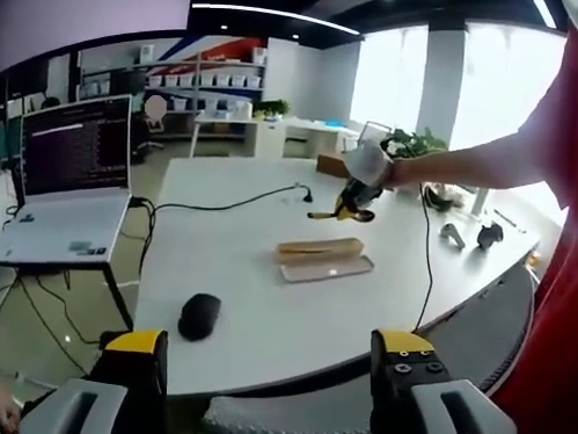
| measured distance the point at x=268, y=260 to the point at x=381, y=353 (cm) | 50 |
| camera depth of the point at x=177, y=93 (cm) | 456 |
| measured distance the point at x=205, y=204 to the point at x=136, y=152 (cm) | 405 |
| camera depth of the point at x=159, y=59 (cm) | 434 |
| more distant of the point at x=136, y=152 / the point at x=205, y=204 | point at x=136, y=152 |
| the point at x=381, y=353 camera distance (cm) | 8 |
